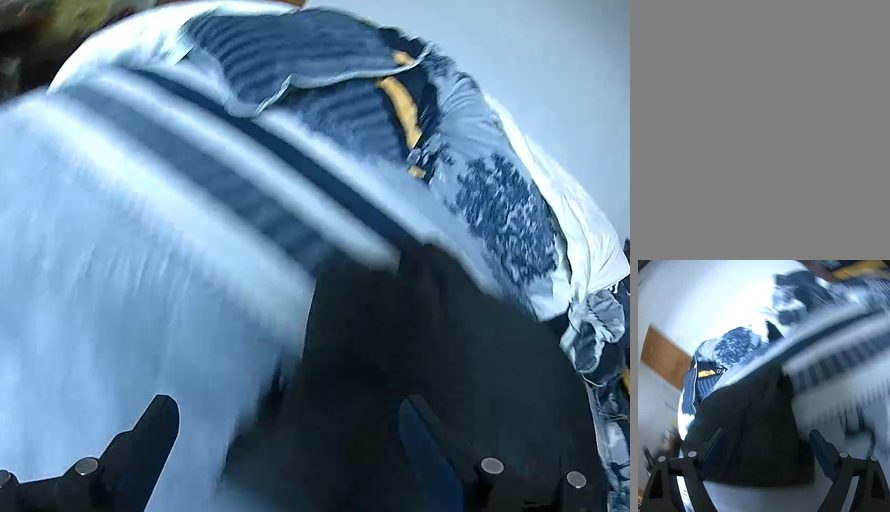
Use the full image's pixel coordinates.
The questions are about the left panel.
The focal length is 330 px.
Question: From where this photo was taken, how far away is pixel (505, 207) in cm?
Answer: The distance from the camera to pixel (505, 207) is 67.5 centimeters.

Question: Is pixel (297, 228) further away from the camera than pixel (402, 488)?
Answer: Yes.

Question: Say the depth of pixel (208, 252). (Unit: cm)
Answer: The photo places pixel (208, 252) at a depth of 27.3 centimeters.

